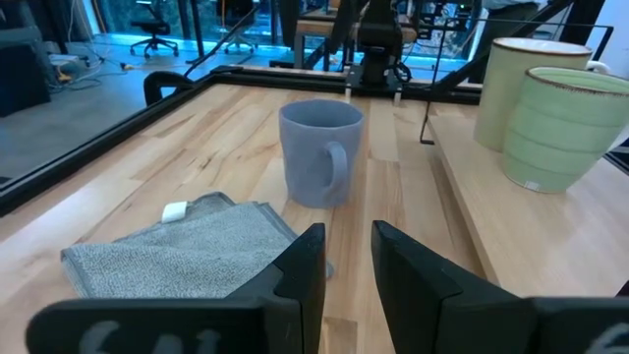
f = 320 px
(1) Drag the grey cloth at column 195, row 256 horizontally toward the nearest side edge of the frame. Which of its sides is at the front, left or right?
a: right b: left
Solution: b
(2) If the robot turned its wrist camera as little as possible so that the grey cloth at column 195, row 256 just slipped out of view, would it turn left or right?
a: right b: left
Solution: a
